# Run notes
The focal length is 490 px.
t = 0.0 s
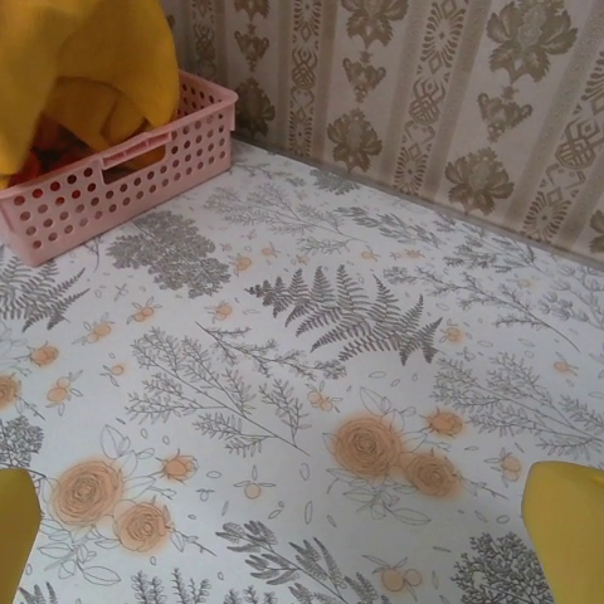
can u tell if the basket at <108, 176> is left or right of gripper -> left
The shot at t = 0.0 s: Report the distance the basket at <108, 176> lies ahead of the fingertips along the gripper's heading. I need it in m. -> 0.367
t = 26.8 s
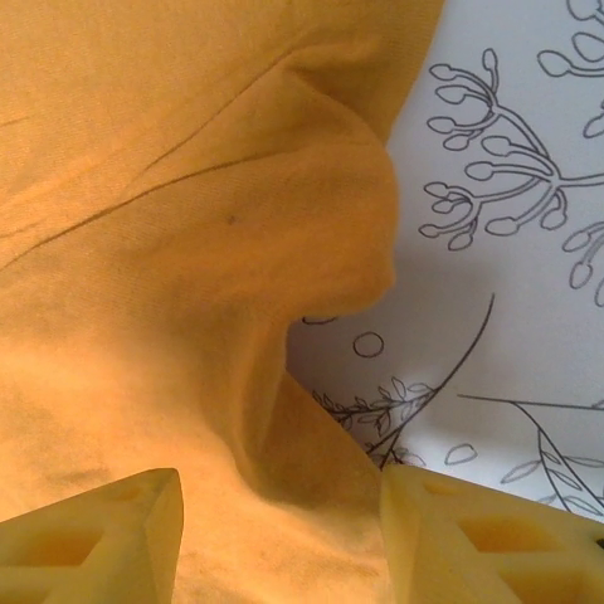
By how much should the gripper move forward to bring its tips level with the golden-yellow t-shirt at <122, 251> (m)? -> 0.041
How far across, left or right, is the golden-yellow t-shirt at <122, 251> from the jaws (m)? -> 0.037 to the left
